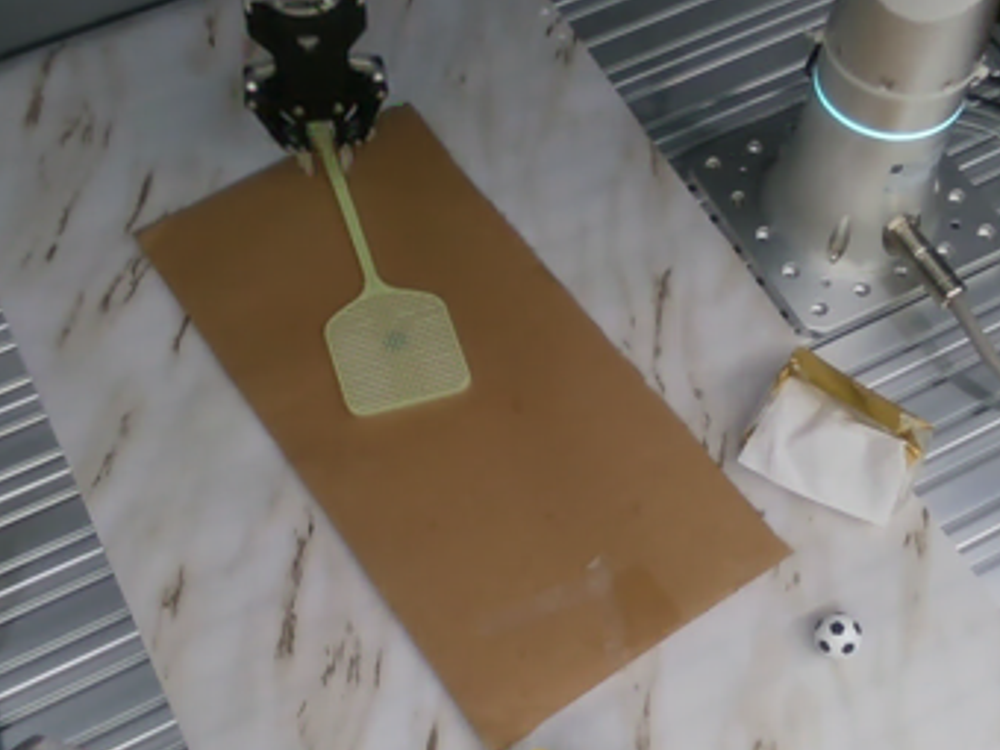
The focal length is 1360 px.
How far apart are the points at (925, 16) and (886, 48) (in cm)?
4.3
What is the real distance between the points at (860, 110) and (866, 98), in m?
0.014
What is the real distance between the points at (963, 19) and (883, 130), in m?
0.122
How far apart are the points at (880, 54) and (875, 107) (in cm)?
5.3
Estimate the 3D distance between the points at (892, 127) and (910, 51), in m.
0.083
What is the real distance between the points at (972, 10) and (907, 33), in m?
0.047
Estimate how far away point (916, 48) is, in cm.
100.3
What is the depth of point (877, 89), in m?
1.047
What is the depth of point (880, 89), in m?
1.046
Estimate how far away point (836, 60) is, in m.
1.058
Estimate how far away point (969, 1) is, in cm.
96.1
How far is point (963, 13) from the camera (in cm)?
97.2
